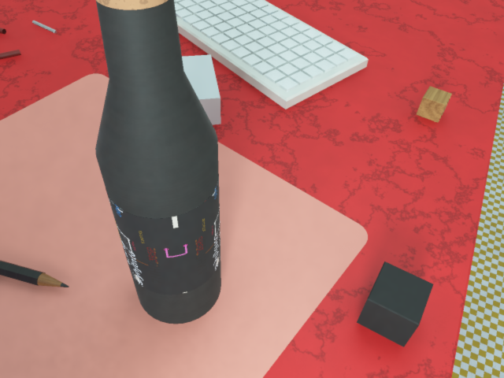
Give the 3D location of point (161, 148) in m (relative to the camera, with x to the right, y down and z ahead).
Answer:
(-0.039, -0.018, 0.198)

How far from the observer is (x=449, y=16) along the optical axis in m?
0.62

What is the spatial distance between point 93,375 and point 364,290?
192 millimetres

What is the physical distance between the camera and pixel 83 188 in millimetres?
387

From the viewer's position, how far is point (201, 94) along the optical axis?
42.9cm

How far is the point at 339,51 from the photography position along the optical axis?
0.52 meters

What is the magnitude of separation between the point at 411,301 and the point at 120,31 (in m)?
0.23

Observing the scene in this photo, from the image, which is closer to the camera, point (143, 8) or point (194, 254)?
point (143, 8)

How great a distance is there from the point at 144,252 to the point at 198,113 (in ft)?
0.28

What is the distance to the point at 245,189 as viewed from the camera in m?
0.39

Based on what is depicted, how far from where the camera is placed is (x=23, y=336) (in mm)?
298

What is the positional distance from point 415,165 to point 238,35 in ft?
0.85

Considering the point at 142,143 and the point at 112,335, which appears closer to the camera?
the point at 142,143

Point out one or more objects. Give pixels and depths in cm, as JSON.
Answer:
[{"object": "keyboard", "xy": [267, 47], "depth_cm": 52.4}]

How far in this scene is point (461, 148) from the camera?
0.44m

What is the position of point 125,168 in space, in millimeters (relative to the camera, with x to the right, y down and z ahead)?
(-57, -9, 203)

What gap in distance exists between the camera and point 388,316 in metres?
0.29

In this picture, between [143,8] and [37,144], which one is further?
[37,144]
